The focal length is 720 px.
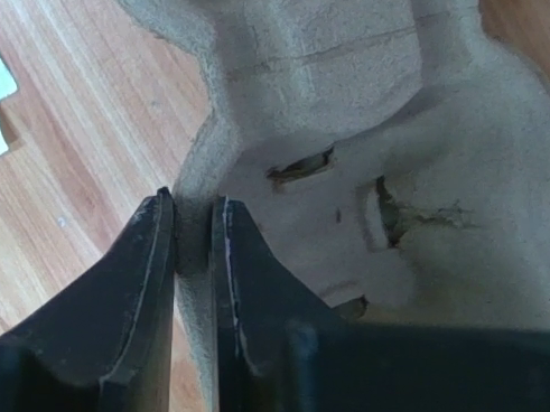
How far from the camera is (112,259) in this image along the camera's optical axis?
0.108 metres

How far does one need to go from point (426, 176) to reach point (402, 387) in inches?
6.68

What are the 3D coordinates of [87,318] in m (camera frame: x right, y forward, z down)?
(-0.022, 0.085, 0.013)

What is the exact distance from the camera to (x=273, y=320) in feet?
0.287

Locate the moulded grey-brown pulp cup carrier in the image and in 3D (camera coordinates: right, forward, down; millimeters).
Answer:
(324, 41), at (10, 156, -36)

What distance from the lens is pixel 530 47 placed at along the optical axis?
9.81 inches

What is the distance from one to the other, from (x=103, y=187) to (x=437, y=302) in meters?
0.140

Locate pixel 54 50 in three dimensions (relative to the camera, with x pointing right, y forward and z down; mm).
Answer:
(-86, 269, -60)

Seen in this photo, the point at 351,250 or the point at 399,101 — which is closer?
the point at 399,101

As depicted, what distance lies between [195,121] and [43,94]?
62 mm

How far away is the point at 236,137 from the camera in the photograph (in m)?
0.155

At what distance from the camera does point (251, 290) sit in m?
0.097

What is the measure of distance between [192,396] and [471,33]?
196 millimetres

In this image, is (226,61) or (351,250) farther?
(351,250)

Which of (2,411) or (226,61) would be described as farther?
(226,61)

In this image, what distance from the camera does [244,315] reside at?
88 millimetres

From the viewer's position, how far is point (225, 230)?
0.124m

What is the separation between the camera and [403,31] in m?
0.164
